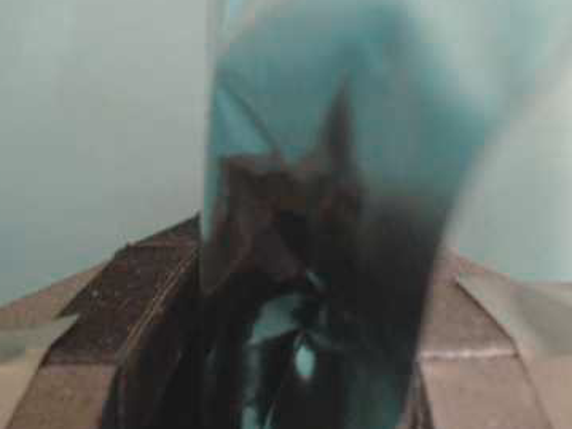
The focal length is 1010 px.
Could you check if pixel [488, 220] is closer to the camera than 9 cm? (yes/no) no
What is the depth value of pixel [118, 74] (cm)? Number only. 21.2
how far is it pixel [160, 90] to pixel [118, 77]
Use cm. Number only. 0.9
Pixel [160, 90] is less than 10 cm from camera, true? (yes/no) no
Estimate the distance between the camera and pixel [53, 240]. Use cm. Number only. 18.8
